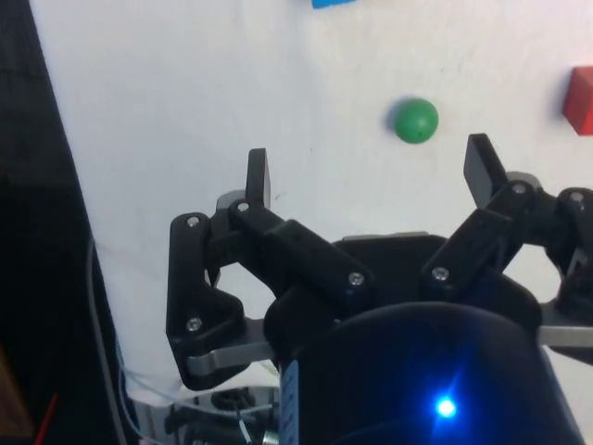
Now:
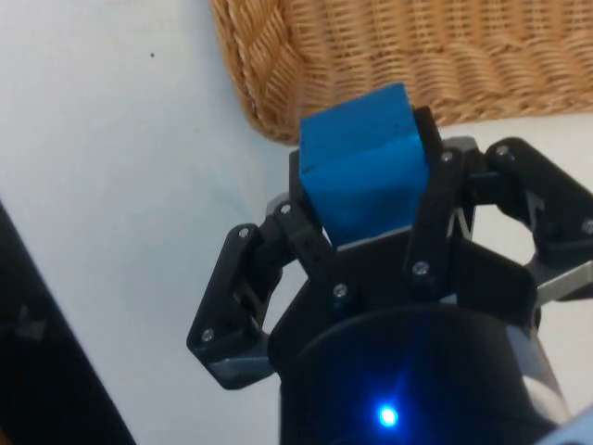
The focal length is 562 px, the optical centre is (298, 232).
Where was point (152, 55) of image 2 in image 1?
out of view
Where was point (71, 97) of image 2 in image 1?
out of view
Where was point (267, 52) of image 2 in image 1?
out of view
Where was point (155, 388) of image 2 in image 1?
[118, 142]
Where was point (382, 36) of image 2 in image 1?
out of view
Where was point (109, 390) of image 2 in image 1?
[70, 137]
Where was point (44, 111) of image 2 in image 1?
out of view
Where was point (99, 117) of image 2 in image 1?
out of view
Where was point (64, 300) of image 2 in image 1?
[44, 15]
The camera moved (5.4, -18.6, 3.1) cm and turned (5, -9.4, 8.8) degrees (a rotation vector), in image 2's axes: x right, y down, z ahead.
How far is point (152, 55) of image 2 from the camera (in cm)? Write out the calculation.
In image 1: out of view, so can't triangulate
Depth: about 40.0 cm
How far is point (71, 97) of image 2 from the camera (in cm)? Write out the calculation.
In image 1: out of view, so can't triangulate
Depth: about 42.1 cm
